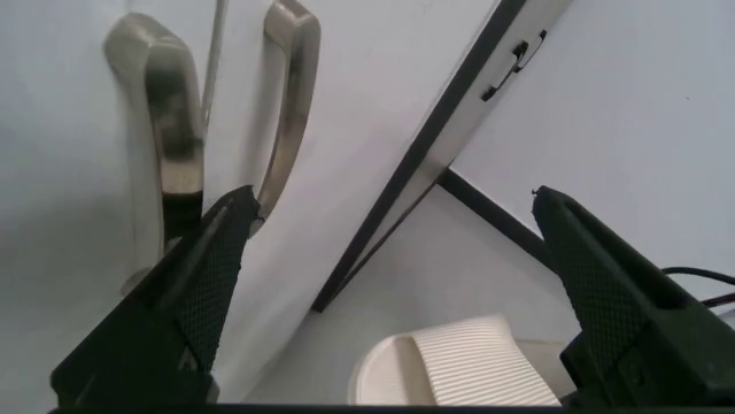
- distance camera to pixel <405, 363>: 278 millimeters.
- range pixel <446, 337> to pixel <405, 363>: 36 millimeters.
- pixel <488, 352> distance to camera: 281 millimeters.
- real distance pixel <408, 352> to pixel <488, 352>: 61 millimeters.
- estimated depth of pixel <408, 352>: 280 millimeters.
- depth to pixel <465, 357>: 273 millimeters.
